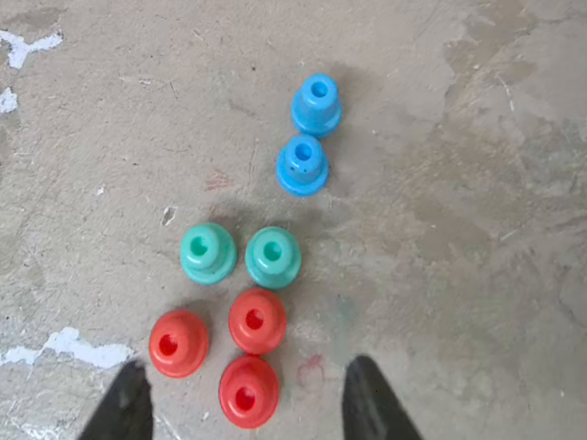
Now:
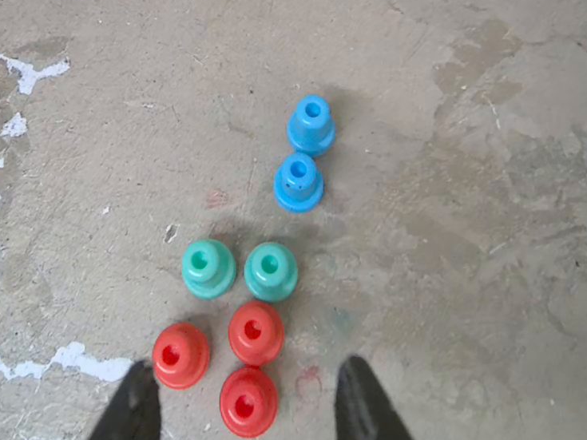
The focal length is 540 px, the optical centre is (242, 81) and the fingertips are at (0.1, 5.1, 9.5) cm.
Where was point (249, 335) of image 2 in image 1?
[251, 325]
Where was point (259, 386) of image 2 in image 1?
[260, 377]
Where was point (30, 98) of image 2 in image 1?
[21, 72]
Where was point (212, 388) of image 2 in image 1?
[210, 376]
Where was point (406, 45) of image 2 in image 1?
[417, 22]
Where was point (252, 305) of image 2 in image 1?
[254, 292]
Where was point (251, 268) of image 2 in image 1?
[252, 254]
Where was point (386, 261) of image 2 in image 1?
[393, 247]
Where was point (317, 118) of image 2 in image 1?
[323, 98]
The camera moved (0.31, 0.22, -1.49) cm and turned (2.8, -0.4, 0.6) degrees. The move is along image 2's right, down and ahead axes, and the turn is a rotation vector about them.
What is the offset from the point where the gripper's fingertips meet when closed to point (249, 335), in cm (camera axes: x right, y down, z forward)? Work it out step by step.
In image 1: (251, 325)
Lens distortion: small
Without the rotation = (251, 325) rotated by (-2.8, 0.4, -0.6) degrees = (258, 357)
Shift in y = 357 - 335 = 22 px
Pixels from centre = 357 - 81 = 276 px
Depth = (focal length × move down - pixels from centre × move ahead) / shift = (540 × 0.22 - 276 × (-1.49)) / 22 = (118.8 - (-411.24)) / 22 = 530.04 / 22 = 24.1 cm
Right of the camera ≈ 0.3 cm
Down from the camera ≈ 10.6 cm
From the fingertips = (right, down, depth) - fingertips = (0.3, 10.6, 24.1) - (0.1, 5.1, 9.5) = (0.2, 5.5, 14.6) cm
Would the fingertips close on that exact spot? no
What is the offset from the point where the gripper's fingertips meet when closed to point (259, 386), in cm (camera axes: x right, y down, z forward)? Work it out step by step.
In image 1: (260, 377)
Lens distortion: small
Without the rotation = (260, 377) rotated by (-2.8, 0.4, -0.6) degrees = (268, 412)
Shift in y = 412 - 386 = 26 px
Pixels from centre = 412 - 81 = 331 px
Depth = (focal length × move down - pixels from centre × move ahead) / shift = (540 × 0.22 - 331 × (-1.49)) / 26 = (118.8 - (-493.19)) / 26 = 611.99 / 26 = 23.5 cm
Right of the camera ≈ 0.8 cm
Down from the camera ≈ 12.4 cm
From the fingertips = (right, down, depth) - fingertips = (0.8, 12.4, 23.5) - (0.1, 5.1, 9.5) = (0.7, 7.3, 14.0) cm
Would the fingertips close on that exact spot? no
